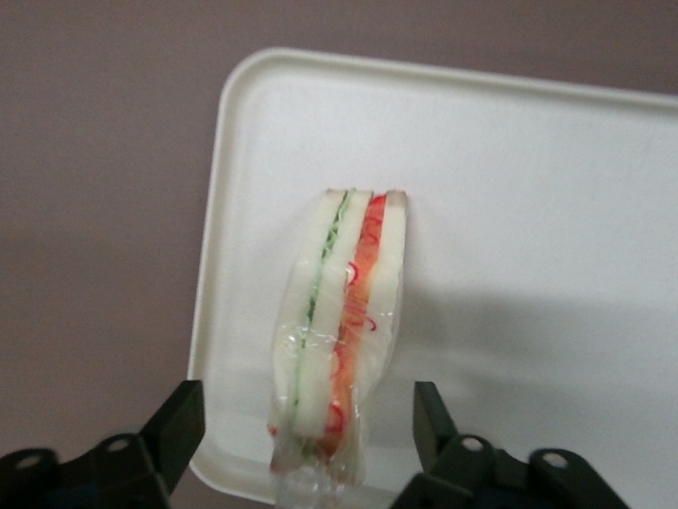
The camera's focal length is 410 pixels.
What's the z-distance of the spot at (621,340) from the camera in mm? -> 224 millimetres.
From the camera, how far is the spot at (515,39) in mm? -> 216 millimetres.
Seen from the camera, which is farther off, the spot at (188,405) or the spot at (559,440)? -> The spot at (559,440).
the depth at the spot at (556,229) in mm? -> 223 millimetres.
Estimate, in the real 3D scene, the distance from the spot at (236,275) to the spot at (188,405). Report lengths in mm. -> 119 millimetres.
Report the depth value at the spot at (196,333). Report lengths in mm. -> 248 millimetres.
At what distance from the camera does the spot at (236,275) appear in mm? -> 248 millimetres.
